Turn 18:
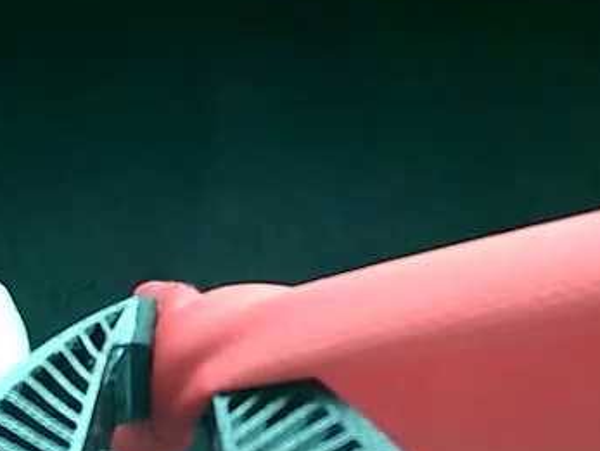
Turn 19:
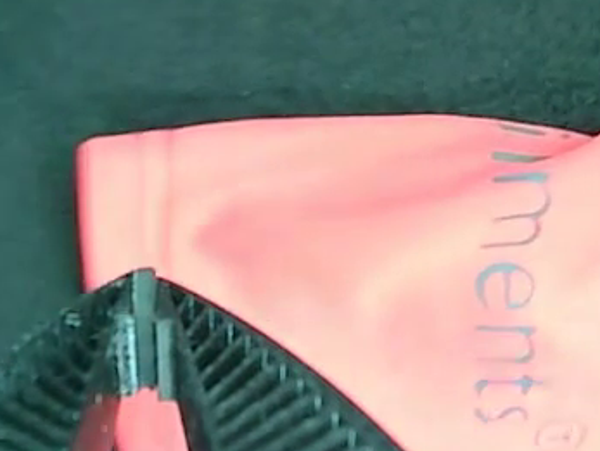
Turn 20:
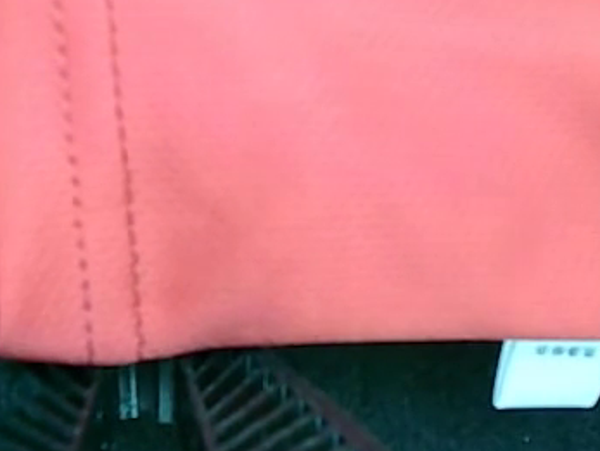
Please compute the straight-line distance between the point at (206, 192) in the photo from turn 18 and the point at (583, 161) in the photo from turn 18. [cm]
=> 17.8
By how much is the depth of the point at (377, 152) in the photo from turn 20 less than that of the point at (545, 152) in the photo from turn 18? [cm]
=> 27.0
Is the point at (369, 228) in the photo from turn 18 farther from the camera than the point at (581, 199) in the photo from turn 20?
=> yes
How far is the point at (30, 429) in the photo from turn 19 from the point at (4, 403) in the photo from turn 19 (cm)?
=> 0.5
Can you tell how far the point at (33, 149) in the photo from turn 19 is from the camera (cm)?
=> 16.5
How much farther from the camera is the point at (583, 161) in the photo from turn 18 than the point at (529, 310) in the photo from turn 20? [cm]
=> 25.9
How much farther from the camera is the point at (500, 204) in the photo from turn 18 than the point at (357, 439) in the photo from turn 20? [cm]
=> 27.8
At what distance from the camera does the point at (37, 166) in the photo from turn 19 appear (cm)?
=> 16.6
